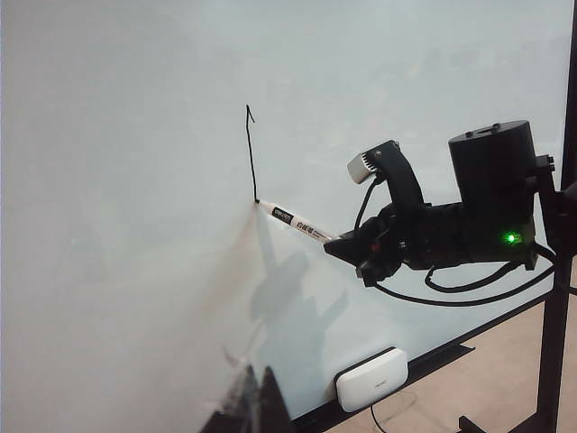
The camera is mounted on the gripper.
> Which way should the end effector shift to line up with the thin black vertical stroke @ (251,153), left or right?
Left
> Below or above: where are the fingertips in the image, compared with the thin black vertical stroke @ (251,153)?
Below
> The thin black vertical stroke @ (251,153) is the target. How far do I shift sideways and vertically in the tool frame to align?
Left 4.9 centimetres; down 9.2 centimetres
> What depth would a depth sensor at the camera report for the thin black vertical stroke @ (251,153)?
49.4 centimetres
